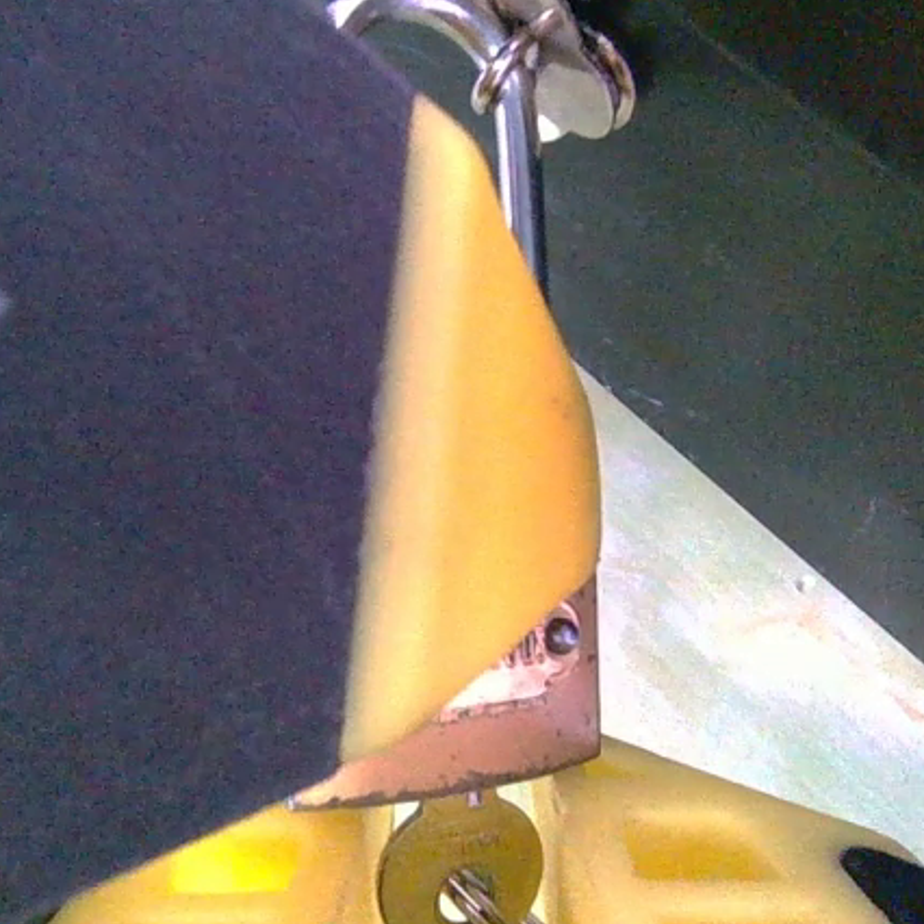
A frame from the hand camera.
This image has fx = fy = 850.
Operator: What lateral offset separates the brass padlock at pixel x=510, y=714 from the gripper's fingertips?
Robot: 0.4 centimetres to the right
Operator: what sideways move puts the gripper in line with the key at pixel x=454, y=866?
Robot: 0.1 centimetres to the left
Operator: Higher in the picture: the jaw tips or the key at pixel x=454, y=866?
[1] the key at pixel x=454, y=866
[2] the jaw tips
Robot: 2
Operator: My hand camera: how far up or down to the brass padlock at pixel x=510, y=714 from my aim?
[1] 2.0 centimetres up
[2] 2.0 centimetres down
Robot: 1
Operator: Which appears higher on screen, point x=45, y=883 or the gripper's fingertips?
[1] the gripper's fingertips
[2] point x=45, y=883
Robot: 1
